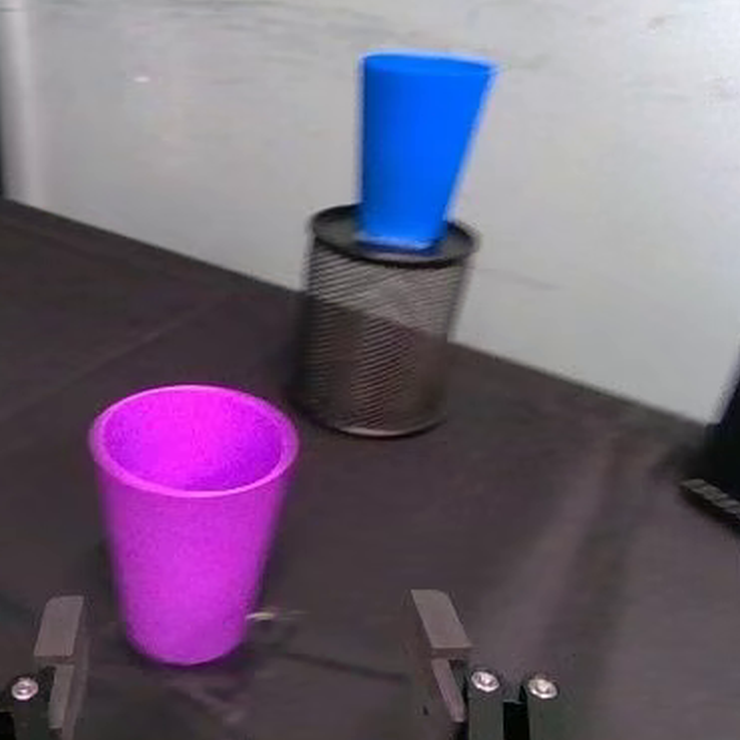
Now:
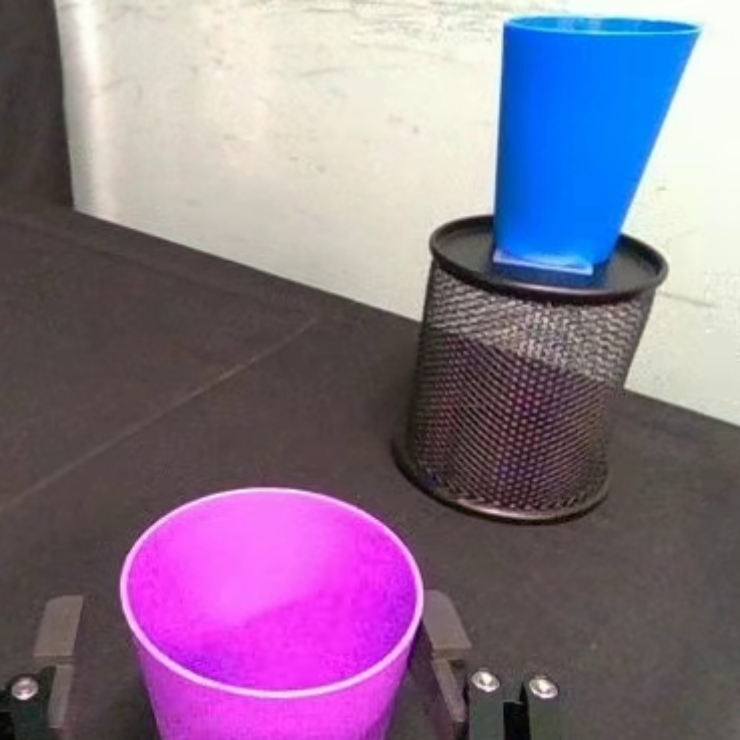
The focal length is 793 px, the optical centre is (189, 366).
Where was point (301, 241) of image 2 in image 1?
[217, 233]
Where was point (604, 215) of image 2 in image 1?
[434, 204]
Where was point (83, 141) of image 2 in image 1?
[13, 137]
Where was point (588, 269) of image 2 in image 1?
[424, 244]
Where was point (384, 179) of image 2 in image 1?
[289, 178]
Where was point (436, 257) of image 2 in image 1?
[316, 235]
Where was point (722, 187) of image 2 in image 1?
[560, 190]
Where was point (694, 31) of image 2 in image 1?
[491, 71]
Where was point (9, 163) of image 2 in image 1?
out of view
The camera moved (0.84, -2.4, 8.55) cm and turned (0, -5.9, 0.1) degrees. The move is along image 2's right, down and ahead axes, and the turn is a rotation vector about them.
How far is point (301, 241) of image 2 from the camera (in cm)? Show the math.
Match in image 1: (217, 233)
Lens distortion: small
Corrected for the turn = (217, 233) rotated by (0, 5.9, -0.1) degrees = (299, 232)
Shift in y = 232 - 241 = -9 px, too small to triangulate
Depth by eye ≈ 86.1 cm
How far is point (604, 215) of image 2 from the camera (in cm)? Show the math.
Match in image 1: (434, 204)
Lens distortion: small
Corrected for the turn = (434, 204) rotated by (0, 5.9, -0.1) degrees = (526, 197)
Shift in x = 526 - 604 = -78 px
Pixels from centre = 526 - 189 = 337 px
Depth = (focal length · move right - pixels from centre · move ahead) / shift = (793 · 0.84 - 337 · 8.55) / (-78) = (666.12 - 2881.35) / (-78) = -2215.23 / (-78) = 28.4 cm
